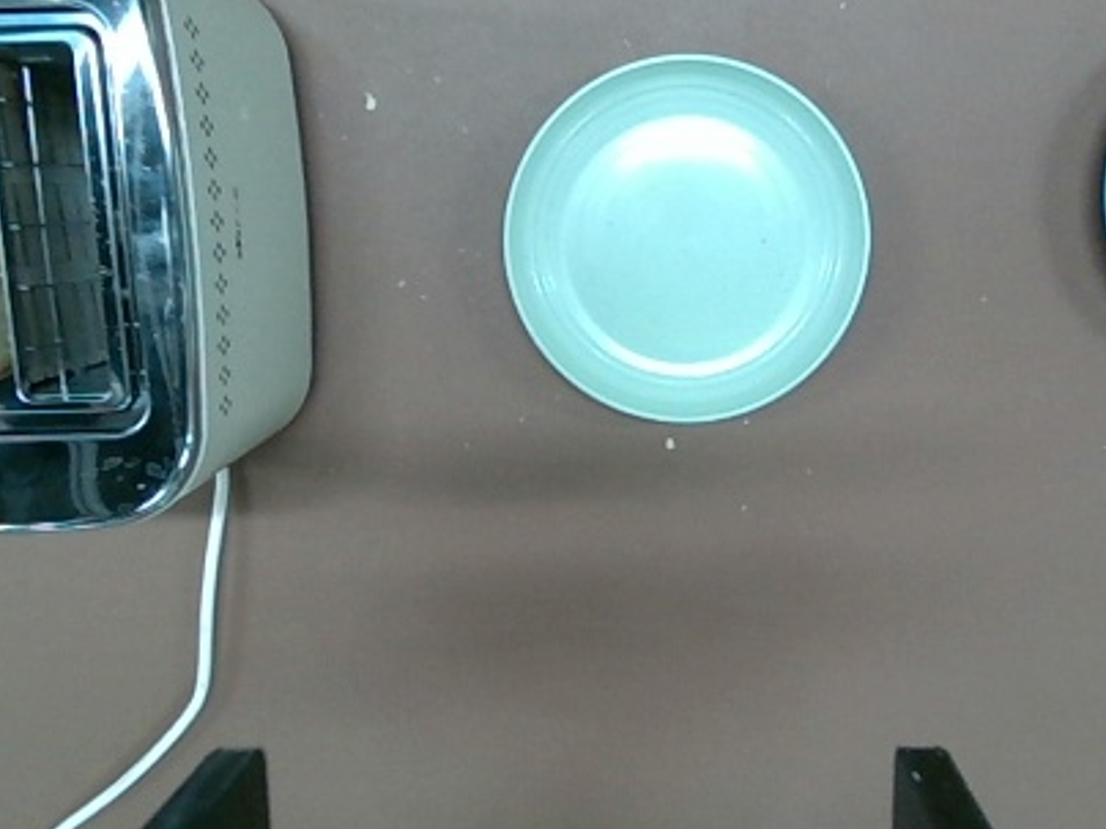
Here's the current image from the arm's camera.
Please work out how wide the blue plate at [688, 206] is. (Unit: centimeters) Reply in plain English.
The blue plate at [688, 206] measures 20 cm across.
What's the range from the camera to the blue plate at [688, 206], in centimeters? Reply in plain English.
Measured from the camera, the blue plate at [688, 206] is 59 cm away.
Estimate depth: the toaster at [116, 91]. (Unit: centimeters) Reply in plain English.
Relative to the camera, the toaster at [116, 91] sits at a depth of 40 cm.
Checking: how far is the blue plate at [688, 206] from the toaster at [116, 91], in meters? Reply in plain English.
Measured point to point, the blue plate at [688, 206] and the toaster at [116, 91] are 0.29 m apart.
